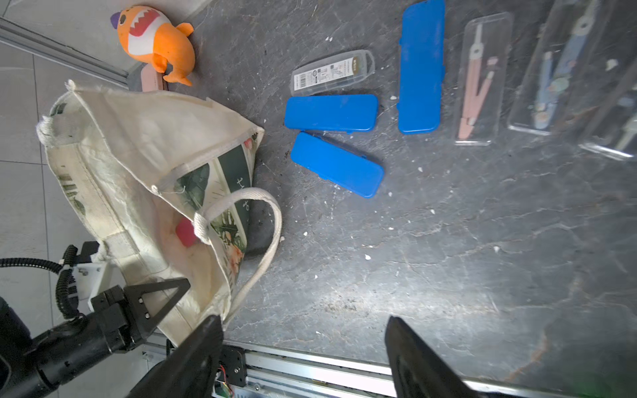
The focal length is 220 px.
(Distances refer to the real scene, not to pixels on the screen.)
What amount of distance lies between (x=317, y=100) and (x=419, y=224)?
0.239m

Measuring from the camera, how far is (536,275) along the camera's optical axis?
26.0cm

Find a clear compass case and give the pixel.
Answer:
(477, 79)

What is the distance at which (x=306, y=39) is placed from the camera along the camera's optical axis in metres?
0.397

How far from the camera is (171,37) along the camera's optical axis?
0.492m

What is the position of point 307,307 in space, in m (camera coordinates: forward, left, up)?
(0.401, 0.004, -0.182)

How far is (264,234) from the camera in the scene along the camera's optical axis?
444 millimetres

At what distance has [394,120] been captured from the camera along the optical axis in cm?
33.0

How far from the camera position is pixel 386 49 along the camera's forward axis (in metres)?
0.334

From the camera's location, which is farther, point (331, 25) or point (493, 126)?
point (331, 25)

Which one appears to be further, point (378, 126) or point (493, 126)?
point (378, 126)

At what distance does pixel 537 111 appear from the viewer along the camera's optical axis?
0.253 m

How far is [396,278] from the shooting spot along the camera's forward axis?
13.02 inches

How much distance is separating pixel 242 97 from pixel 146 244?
1.024ft

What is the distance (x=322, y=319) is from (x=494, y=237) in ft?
0.916

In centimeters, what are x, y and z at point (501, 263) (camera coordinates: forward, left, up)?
(27.5, -23.7, -7.3)

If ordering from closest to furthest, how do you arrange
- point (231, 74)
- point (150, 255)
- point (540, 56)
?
point (540, 56) → point (150, 255) → point (231, 74)

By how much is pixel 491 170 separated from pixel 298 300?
348 millimetres
